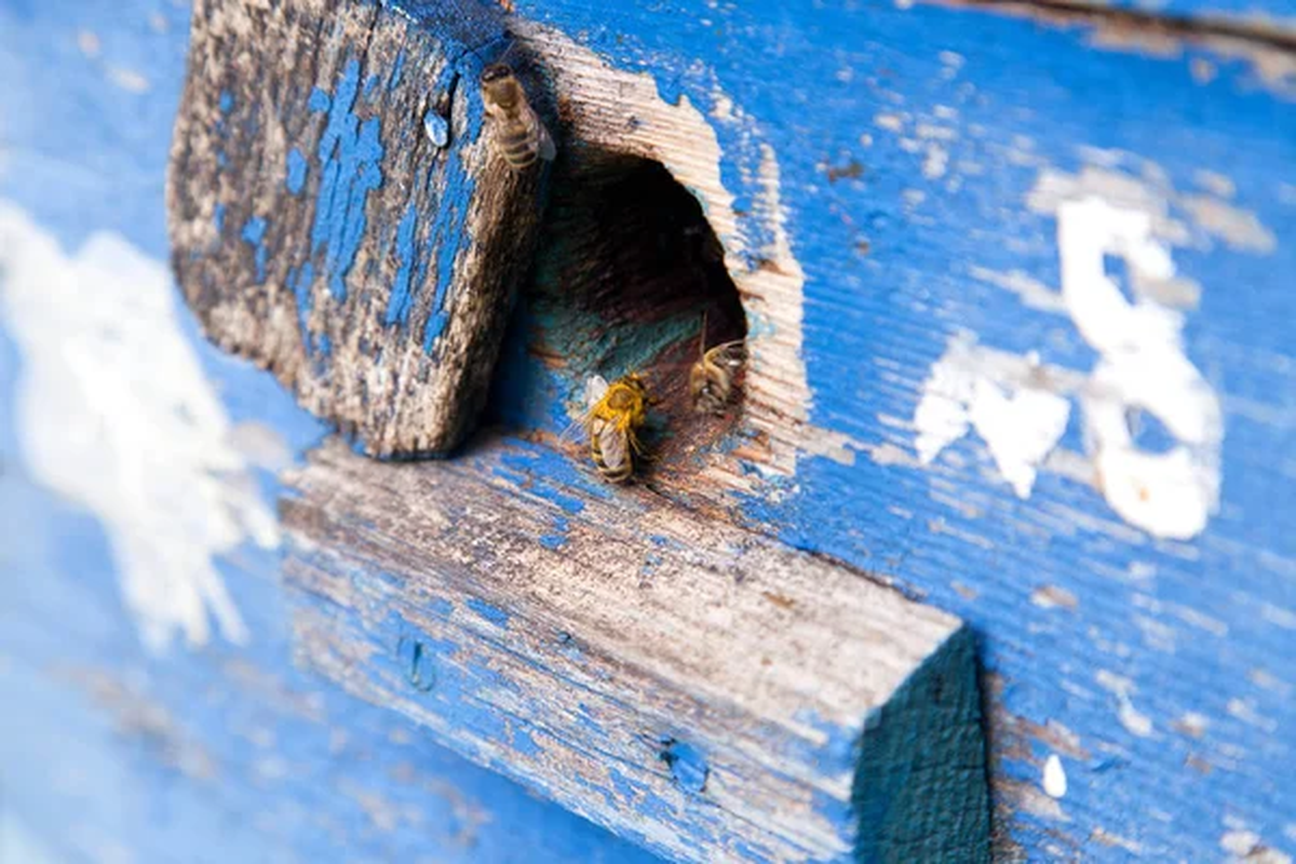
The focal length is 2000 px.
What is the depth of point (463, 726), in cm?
24.3
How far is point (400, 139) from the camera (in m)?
0.237
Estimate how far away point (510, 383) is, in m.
0.259
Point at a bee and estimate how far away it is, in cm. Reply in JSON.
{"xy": [616, 424], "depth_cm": 23.9}
